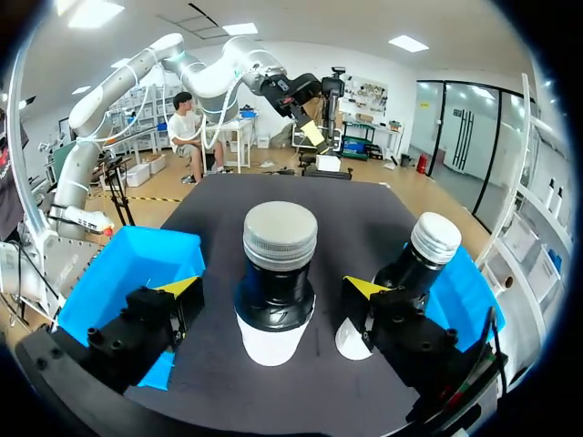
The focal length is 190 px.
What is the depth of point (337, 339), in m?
0.20
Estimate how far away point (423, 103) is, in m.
3.09
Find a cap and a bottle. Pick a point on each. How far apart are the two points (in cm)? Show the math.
Cap: at (280, 231), depth ~ 9.3 cm
Bottle: at (274, 295), depth ~ 10.7 cm
Difference across the image ~ 4.0 cm
Depth difference = 10.7 - 9.3 = 1.4 cm
Straight-line distance = sqrt(difference across the image**2 + depth difference**2) = sqrt(4.0**2 + 1.4**2) = 4.2 cm
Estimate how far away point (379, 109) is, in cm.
362.7
